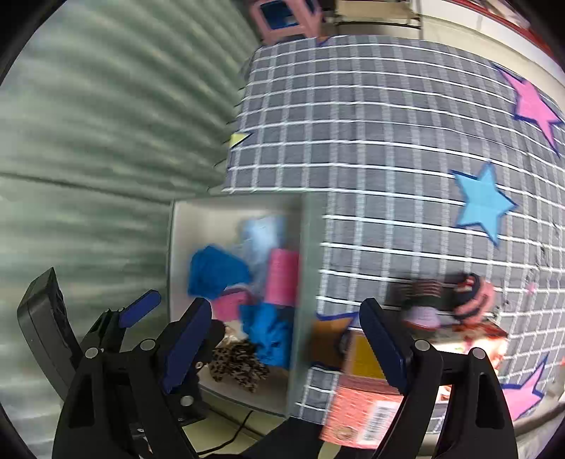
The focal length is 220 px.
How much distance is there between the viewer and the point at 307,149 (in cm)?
31.5

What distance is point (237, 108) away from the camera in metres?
0.99

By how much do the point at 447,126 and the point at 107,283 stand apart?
97.4cm

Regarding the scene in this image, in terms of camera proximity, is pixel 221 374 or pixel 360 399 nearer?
pixel 360 399

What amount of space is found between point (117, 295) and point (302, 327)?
0.73m

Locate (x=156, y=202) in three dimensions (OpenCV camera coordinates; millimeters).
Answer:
(-473, -143, 693)

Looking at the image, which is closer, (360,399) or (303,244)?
(360,399)

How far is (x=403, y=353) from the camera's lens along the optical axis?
0.06 m

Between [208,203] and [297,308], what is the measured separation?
8.01 inches

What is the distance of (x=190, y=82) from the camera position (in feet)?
2.21

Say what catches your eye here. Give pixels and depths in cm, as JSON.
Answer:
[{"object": "printed carton", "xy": [360, 405], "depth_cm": 13.6}, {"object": "pink foam roll", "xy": [280, 278], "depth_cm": 25.9}, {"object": "grey checked rug", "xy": [388, 123], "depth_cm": 26.9}]

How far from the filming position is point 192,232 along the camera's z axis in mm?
328

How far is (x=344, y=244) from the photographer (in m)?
0.29

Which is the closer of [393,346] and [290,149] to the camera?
[393,346]

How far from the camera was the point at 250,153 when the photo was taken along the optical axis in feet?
1.15

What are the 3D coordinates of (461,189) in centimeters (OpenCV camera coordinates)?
(25.2, -7.4, 23.0)

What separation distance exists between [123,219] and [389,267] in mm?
773

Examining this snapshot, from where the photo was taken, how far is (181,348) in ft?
0.24
